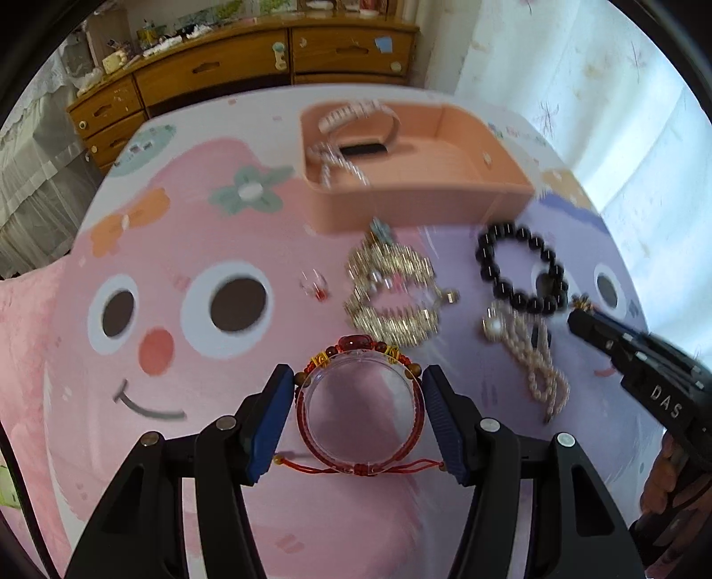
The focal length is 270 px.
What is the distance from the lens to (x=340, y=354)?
128 mm

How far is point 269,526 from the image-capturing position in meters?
0.12

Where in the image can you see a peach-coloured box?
[418, 196]

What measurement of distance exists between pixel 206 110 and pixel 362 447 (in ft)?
1.46

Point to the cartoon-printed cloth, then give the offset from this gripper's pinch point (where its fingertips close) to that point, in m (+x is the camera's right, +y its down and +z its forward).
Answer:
(187, 232), offset (-0.138, -0.092, 0.061)

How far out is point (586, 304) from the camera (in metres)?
0.15

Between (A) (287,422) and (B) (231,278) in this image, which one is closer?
(A) (287,422)

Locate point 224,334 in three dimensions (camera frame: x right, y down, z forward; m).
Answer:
(-0.083, 0.021, 0.161)

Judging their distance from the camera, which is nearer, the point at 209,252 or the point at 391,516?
the point at 391,516

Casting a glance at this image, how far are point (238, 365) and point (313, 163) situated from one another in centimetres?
17.2

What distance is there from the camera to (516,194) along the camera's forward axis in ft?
0.57

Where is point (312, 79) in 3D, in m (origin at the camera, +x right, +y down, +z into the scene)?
(-0.122, -0.646, 0.596)

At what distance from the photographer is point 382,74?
597mm

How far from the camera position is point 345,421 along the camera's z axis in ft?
0.48

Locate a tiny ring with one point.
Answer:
(314,285)

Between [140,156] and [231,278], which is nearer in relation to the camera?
[231,278]

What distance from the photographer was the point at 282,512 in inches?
4.72

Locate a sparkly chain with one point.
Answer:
(338, 165)

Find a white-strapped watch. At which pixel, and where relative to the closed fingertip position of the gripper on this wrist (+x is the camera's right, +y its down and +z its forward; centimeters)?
(361, 129), offset (0.7, -20.7, 10.6)

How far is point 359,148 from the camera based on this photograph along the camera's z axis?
228mm

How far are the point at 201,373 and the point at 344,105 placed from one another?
0.25m

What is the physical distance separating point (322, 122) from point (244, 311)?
16.5 centimetres
